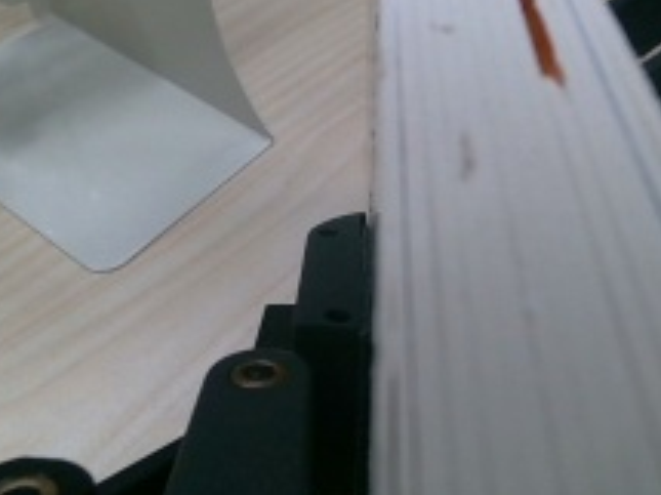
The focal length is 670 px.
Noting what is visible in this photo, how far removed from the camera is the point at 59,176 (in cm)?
24.8

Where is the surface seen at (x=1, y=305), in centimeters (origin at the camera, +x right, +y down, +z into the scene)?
(-10.3, 1.8, 21.3)

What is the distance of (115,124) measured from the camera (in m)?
0.27

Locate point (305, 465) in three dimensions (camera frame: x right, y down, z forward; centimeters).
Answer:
(-0.2, 2.2, 6.7)

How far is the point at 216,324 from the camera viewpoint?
21.0 centimetres

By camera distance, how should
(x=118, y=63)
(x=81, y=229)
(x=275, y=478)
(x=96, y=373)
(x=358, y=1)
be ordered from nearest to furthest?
(x=275, y=478), (x=96, y=373), (x=81, y=229), (x=118, y=63), (x=358, y=1)

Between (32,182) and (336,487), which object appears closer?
(336,487)

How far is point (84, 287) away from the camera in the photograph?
0.22 meters

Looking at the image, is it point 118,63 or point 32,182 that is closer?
point 32,182

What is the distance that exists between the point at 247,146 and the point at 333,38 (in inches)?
3.23

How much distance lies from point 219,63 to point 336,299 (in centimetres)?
17.8

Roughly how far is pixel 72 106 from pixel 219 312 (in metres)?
0.12

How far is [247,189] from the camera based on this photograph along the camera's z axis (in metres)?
0.25

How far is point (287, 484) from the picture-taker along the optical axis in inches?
2.52

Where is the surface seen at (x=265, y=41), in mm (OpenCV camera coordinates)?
(-29, -94, 305)

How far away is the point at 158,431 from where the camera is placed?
0.19 meters

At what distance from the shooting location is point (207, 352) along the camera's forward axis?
0.668 feet

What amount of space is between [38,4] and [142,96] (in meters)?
0.08

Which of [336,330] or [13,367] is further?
[13,367]

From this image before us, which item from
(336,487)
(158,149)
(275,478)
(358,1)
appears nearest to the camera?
(275,478)

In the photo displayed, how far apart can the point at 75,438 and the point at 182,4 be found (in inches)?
6.02

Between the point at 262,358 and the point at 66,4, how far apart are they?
0.883ft

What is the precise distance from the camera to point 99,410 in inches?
7.55
